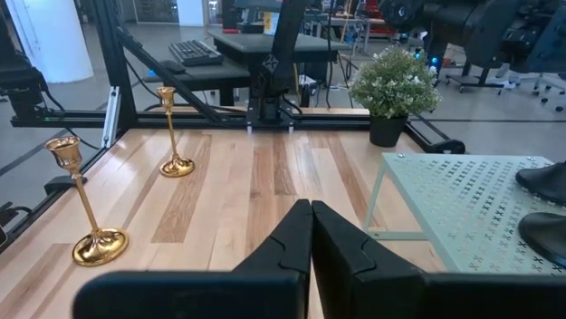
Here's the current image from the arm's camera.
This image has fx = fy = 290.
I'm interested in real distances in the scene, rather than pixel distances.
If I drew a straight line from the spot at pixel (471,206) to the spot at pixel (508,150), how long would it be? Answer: Roughly 280.3cm in a straight line.
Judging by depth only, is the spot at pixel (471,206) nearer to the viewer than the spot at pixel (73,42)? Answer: yes
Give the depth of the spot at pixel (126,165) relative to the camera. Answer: Depth: 57.7cm.
